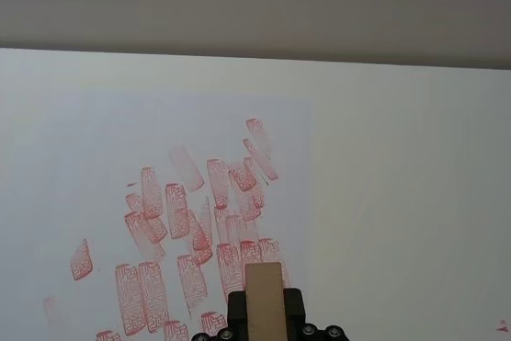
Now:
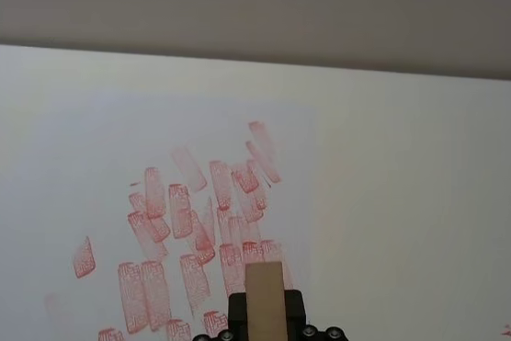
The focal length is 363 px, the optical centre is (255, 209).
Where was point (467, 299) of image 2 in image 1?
[462, 295]
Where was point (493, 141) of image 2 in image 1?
[491, 132]
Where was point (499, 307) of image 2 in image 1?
[495, 302]
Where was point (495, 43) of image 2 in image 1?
[492, 31]
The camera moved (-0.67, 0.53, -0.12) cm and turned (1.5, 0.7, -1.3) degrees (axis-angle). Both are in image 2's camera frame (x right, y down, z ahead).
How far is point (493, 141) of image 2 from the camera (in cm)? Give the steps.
In image 1: (491, 132)
Lens distortion: small
With the camera's turn undone = (491, 132) rotated by (-1.5, -0.7, 1.3) degrees = (485, 148)
Shift in x = 485 − 493 = -8 px, too small to triangulate
Depth ≈ 25.1 cm
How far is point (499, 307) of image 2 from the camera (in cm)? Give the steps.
In image 1: (495, 302)
Lens distortion: small
With the camera's turn undone = (495, 302) rotated by (-1.5, -0.7, 1.3) degrees = (488, 317)
Shift in x = 488 − 499 = -11 px
Pixels from centre = 488 − 255 = 233 px
Depth = (focal length × move right − pixels from centre × move ahead) ÷ shift = (363 × (-0.67) − 233 × (-0.12)) ÷ (-11) = (-243.21 − (-27.96)) ÷ (-11) = -215.25 ÷ (-11) = 19.6 cm
